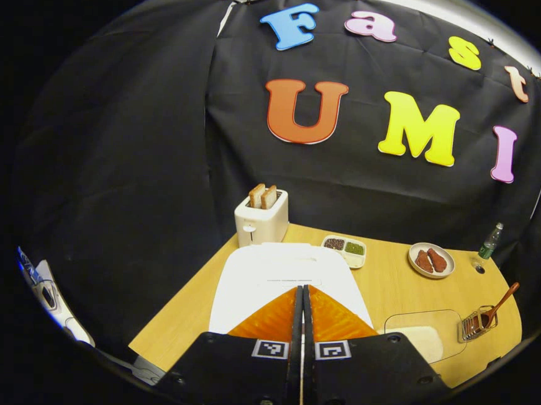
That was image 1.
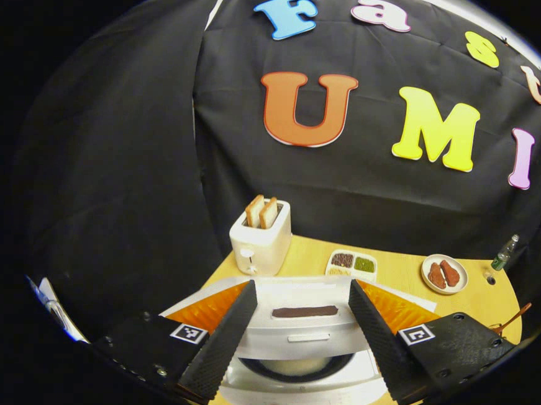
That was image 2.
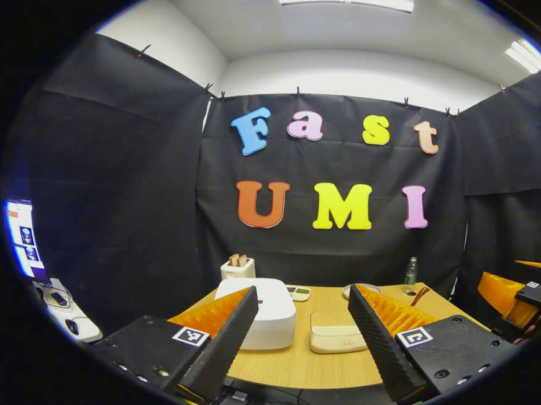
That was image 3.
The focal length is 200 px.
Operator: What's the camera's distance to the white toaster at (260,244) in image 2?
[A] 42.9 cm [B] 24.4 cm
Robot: [A] 42.9 cm
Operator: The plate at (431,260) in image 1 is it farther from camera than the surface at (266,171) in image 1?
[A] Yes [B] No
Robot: [B] No
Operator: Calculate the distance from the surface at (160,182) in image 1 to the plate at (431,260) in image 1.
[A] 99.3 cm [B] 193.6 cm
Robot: [A] 99.3 cm
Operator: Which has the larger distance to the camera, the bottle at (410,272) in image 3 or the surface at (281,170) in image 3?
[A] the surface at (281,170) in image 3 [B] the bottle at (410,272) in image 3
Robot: [A] the surface at (281,170) in image 3
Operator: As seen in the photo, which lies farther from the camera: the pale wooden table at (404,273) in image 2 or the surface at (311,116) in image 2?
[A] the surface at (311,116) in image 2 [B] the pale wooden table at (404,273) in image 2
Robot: [A] the surface at (311,116) in image 2
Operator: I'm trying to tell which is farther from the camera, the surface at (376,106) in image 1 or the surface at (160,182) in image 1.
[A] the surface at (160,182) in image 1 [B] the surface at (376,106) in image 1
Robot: [A] the surface at (160,182) in image 1
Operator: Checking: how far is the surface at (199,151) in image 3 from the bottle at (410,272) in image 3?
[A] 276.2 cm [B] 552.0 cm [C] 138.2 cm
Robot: [C] 138.2 cm
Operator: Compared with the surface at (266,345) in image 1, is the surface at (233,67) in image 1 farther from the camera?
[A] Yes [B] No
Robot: [A] Yes
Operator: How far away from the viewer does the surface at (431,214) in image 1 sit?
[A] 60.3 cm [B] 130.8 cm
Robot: [A] 60.3 cm
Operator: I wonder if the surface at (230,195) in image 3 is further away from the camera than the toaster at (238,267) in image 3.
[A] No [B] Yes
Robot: [B] Yes
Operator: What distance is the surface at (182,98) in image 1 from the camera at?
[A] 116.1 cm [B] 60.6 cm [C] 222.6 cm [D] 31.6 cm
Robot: [B] 60.6 cm
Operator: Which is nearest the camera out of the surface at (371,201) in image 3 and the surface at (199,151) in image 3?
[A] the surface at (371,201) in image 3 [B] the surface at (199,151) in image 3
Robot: [A] the surface at (371,201) in image 3
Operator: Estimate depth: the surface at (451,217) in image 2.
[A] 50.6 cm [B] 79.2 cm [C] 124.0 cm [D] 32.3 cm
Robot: [A] 50.6 cm
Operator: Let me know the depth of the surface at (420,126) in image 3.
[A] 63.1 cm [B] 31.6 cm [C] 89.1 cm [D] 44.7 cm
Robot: [C] 89.1 cm
